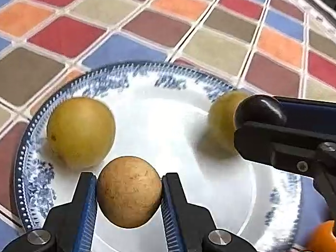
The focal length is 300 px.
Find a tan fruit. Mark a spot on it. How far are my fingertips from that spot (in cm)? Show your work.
Where the fingertips would meet: pixel (128, 184), depth ≈ 13.1 cm
Tan fruit: pixel (129, 192), depth ≈ 10.2 cm
Ahead = object depth - fingertip depth = 10.2 - 13.1 = -2.9 cm
Right of the fingertips ≈ 0.0 cm
Down from the fingertips ≈ -0.5 cm
Total distance = √(ahead² + right² + down²) = √((-2.9)² + 0.0² + (-0.5)²) = 2.9 cm
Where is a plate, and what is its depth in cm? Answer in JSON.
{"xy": [278, 198], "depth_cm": 19.9}
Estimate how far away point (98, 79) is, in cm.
26.0
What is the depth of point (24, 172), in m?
0.19
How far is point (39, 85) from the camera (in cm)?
26.6
